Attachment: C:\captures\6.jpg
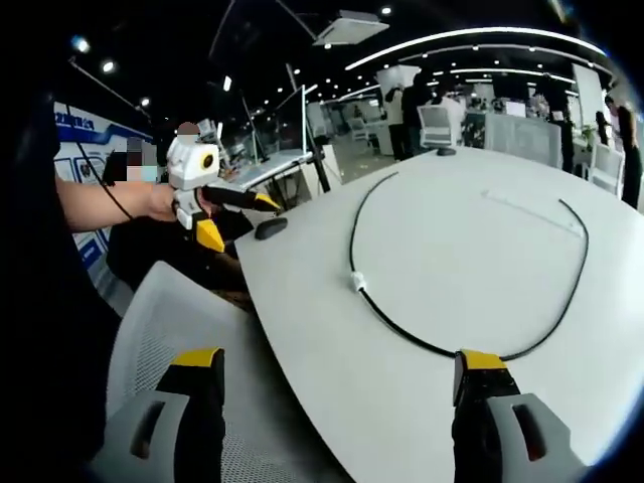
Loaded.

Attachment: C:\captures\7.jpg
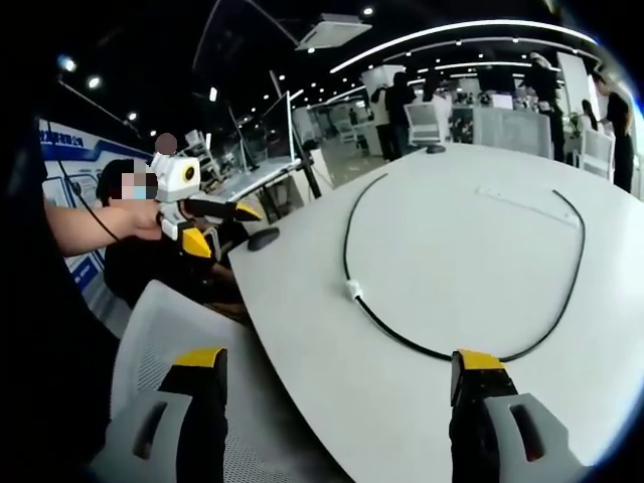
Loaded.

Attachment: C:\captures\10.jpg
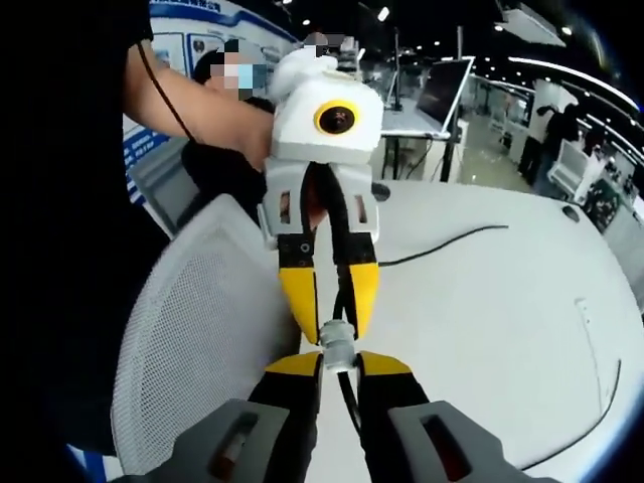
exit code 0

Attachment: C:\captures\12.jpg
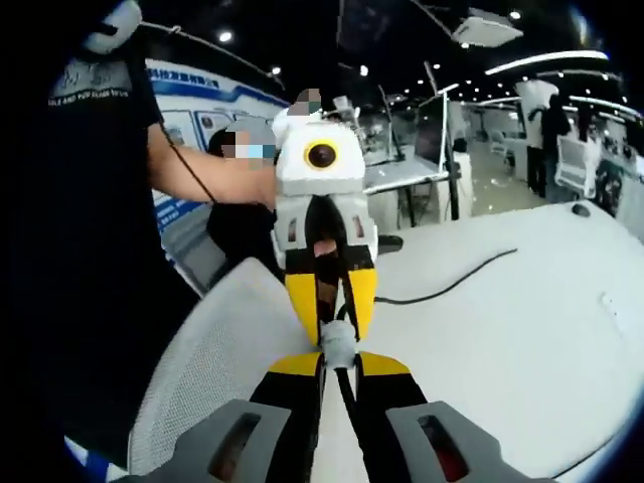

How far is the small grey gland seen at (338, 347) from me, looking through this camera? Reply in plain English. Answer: Somewhere near 0.1 m.
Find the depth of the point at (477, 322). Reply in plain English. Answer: Looks like 0.3 m.
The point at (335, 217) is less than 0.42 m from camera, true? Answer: yes
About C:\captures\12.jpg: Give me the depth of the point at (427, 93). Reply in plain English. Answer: The depth is 3.3 m.
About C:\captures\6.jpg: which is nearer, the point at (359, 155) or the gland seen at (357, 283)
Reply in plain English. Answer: The gland seen at (357, 283) is closer.
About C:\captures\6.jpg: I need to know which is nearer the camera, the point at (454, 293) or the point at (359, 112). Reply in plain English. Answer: The point at (454, 293).
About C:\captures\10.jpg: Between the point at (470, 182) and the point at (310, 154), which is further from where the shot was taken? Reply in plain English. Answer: The point at (470, 182) is farther.
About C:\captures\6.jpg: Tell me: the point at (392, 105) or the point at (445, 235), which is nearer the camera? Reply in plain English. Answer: The point at (445, 235), it seems.
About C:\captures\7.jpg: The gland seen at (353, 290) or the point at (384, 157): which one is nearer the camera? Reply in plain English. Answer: The gland seen at (353, 290) is in front.
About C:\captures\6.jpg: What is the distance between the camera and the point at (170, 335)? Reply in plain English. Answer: Looks like 0.2 m.
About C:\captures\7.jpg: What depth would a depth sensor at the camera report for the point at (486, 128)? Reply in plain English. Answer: The camera is 0.7 m from the point at (486, 128).
